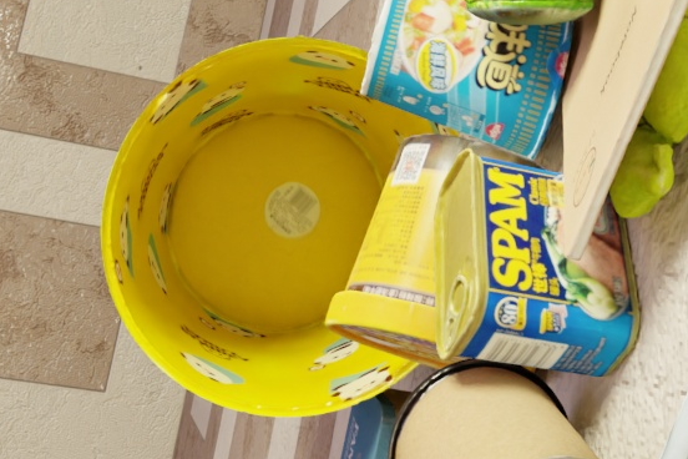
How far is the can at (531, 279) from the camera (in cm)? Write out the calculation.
Edge pixels: (534, 167), (534, 369)
Actual span: about 9.9 cm
Span in the image = 369 - 167 = 202 px
Focal length: about 1140 px
Distance from the camera = focal length * actual span / span in the image = 1140 * 9.9 / 202 = 55.9 cm
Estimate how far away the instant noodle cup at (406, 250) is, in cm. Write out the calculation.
Edge pixels: (471, 137), (379, 348)
Actual span: about 13.0 cm
Span in the image = sqrt((471 - 379)^2 + (348 - 137)^2) = 230 px
Distance from the camera = focal length * actual span / span in the image = 1140 * 13.0 / 230 = 64.4 cm
